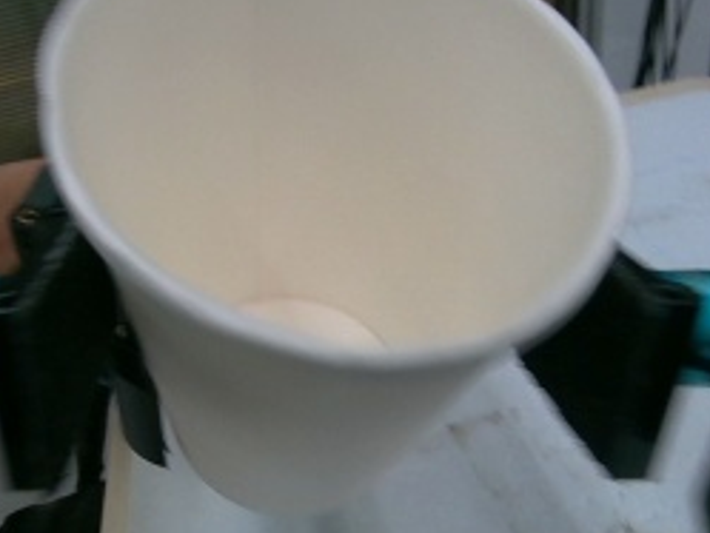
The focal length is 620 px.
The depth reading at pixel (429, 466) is 25cm.
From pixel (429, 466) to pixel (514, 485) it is 3cm.
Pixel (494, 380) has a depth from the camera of 29cm.
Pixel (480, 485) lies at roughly 24cm from the camera.
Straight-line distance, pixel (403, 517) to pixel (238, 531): 6cm.
